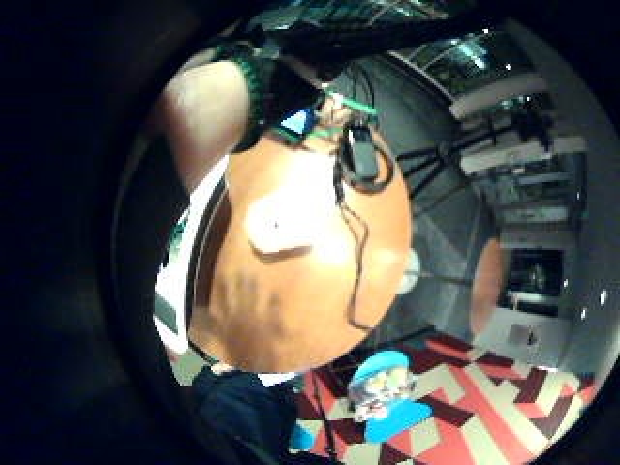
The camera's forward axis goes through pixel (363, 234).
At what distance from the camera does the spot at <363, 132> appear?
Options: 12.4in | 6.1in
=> 12.4in
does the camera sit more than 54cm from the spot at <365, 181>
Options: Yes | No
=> No
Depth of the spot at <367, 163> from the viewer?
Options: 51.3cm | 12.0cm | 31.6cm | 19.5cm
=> 31.6cm
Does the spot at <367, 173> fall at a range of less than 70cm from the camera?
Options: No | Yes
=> Yes
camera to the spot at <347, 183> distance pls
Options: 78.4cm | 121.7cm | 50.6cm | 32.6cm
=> 32.6cm
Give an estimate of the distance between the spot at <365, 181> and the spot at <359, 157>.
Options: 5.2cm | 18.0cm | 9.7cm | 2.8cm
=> 5.2cm
